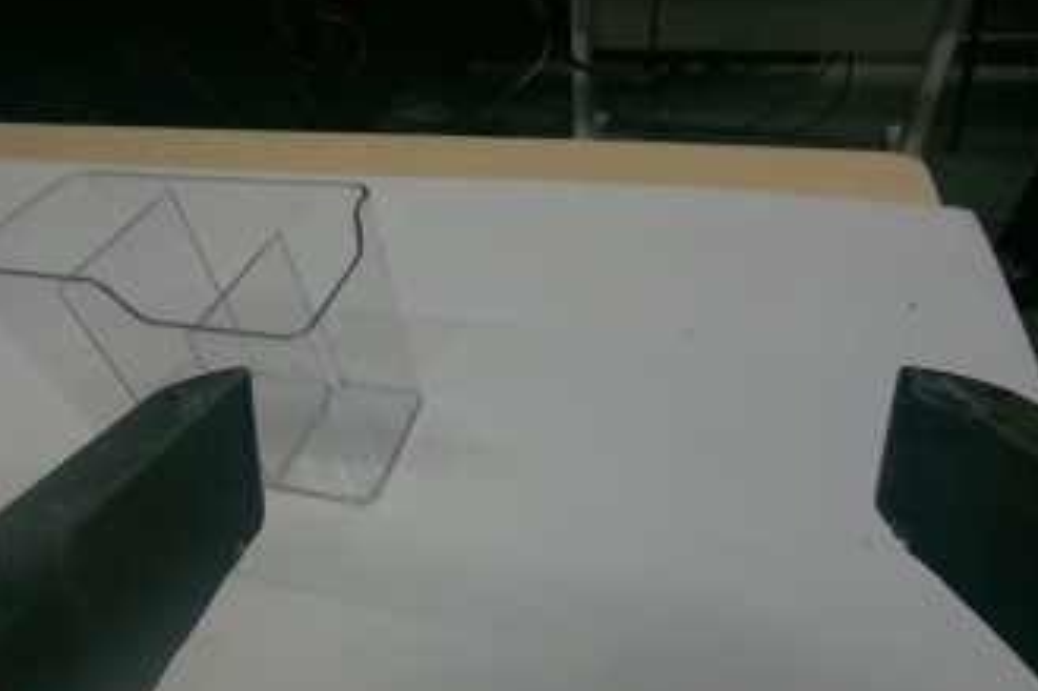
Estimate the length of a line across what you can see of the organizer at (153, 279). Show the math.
Physical span: about 14.3 cm
Edge pixels: (4, 324), (404, 345)
Span in pixels = sqrt((404 - 4)^2 + (345 - 324)^2) = 401 px
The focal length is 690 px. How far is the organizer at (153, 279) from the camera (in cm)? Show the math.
Distance = focal length * physical span / span in pixels = 690 * 14.3 / 401 = 24.6 cm
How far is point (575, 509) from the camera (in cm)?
24.7
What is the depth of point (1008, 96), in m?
1.692
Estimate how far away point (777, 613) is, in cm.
21.4
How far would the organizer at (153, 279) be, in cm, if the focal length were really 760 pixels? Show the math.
Distance = focal length * physical span / span in pixels = 760 * 14.3 / 401 = 27.1 cm
